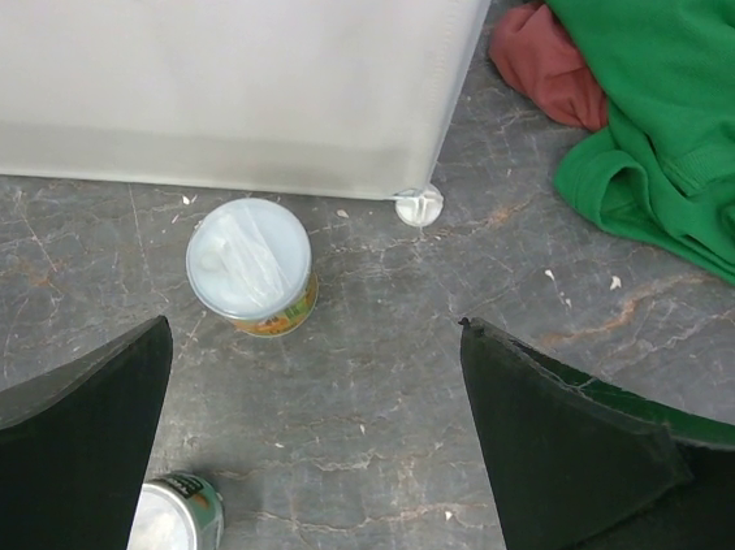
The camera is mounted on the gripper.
### Robot gripper question: is the green-labelled can at pixel (171, 538) more than 10 centimetres from the fingertips in a straight line? Write 1 for yes and 0 for no.
1

### Locate the green cloth at pixel (665, 108) first; is the yellow-labelled can at pixel (251, 267) on its left or right side in the image?
left

